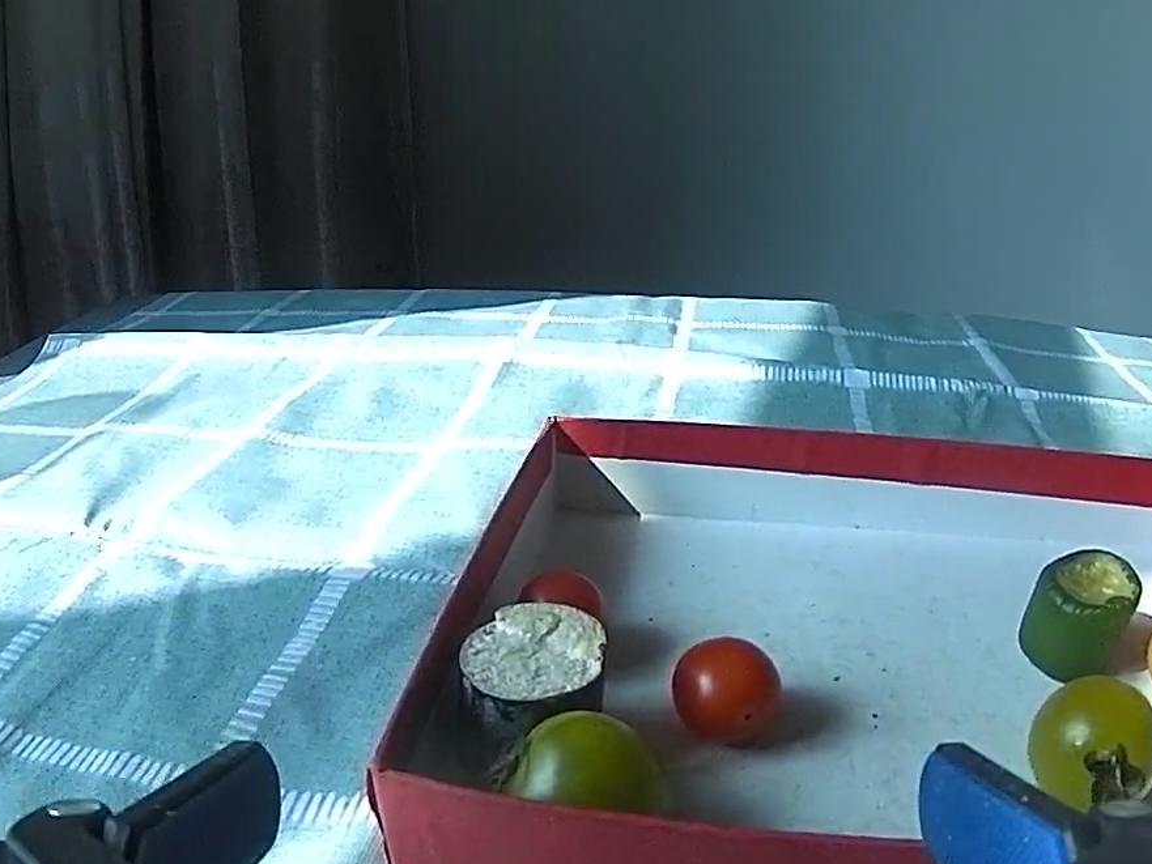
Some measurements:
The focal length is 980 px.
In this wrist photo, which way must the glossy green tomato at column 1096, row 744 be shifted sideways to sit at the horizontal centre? left
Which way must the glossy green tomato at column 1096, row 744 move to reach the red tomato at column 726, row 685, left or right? left
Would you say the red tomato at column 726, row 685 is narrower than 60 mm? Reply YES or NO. YES
